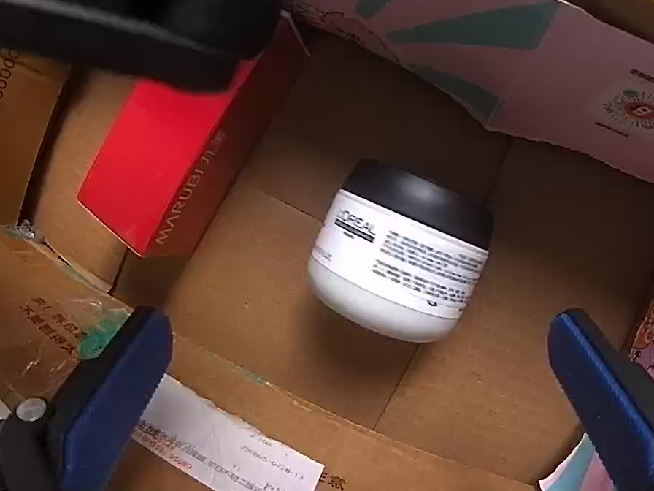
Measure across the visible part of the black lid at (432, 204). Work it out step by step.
Actual size ≈ 4.7 cm
Opposite edges: (352, 170), (492, 231)
Apparent size = sqrt((492 - 352)^2 + (231 - 170)^2) = 153 px
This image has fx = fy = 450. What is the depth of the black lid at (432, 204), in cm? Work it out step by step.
Distance from the camera = focal length * actual size / apparent size = 450 * 4.7 / 153 = 13.8 cm
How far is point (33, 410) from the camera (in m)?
0.060
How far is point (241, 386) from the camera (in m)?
0.157
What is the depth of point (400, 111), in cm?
17.2
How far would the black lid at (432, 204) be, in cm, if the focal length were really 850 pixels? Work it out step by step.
Distance from the camera = focal length * actual size / apparent size = 850 * 4.7 / 153 = 26.1 cm
